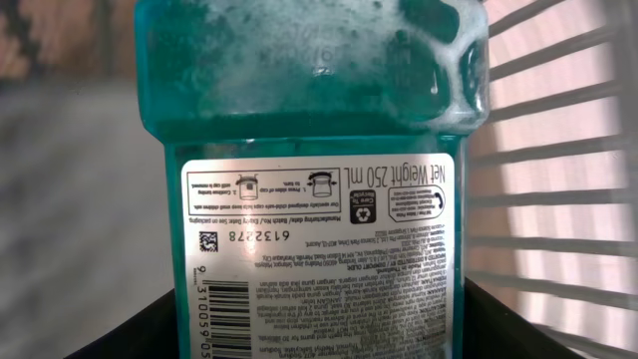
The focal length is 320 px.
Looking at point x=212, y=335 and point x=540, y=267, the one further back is point x=540, y=267.
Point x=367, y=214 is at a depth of 6.7 cm.
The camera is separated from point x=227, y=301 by 6.6 cm.
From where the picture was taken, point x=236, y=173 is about 6.7 cm away.
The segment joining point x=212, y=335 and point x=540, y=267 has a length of 28.3 cm.
